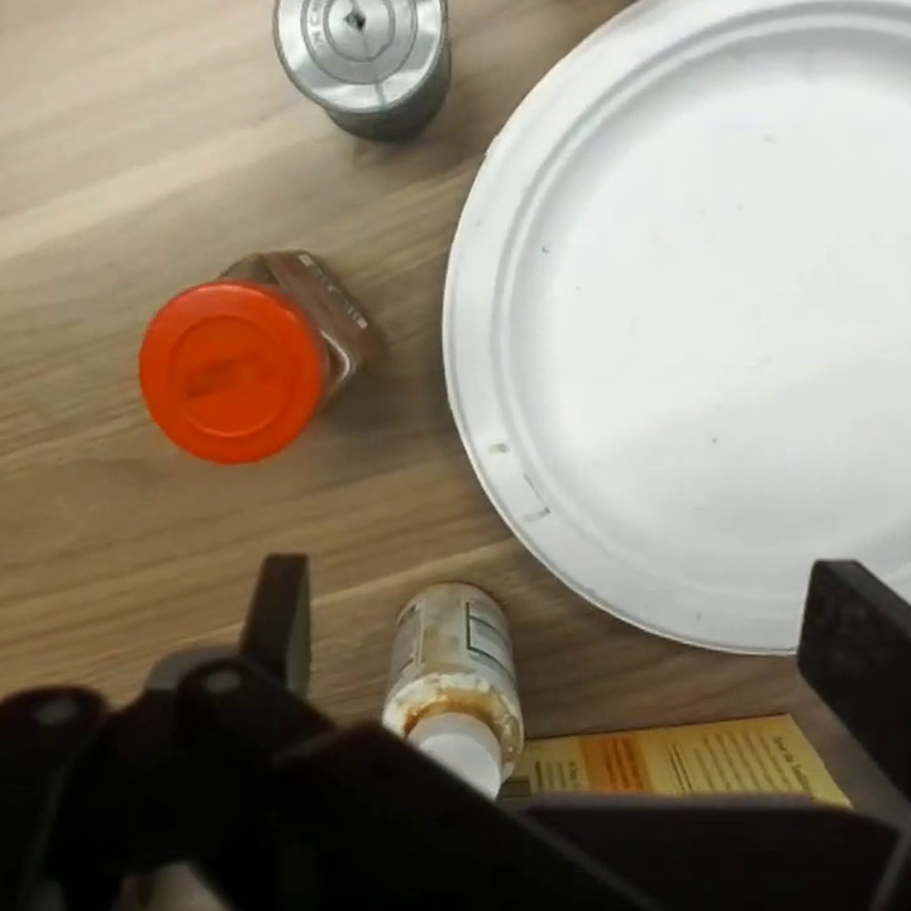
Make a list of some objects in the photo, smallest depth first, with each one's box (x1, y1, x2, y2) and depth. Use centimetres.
- red-lidded spice jar: [139, 251, 385, 463]; 21.6 cm
- silver-topped black canister: [275, 0, 450, 140]; 23.9 cm
- small white-capped bottle: [382, 583, 524, 797]; 26.2 cm

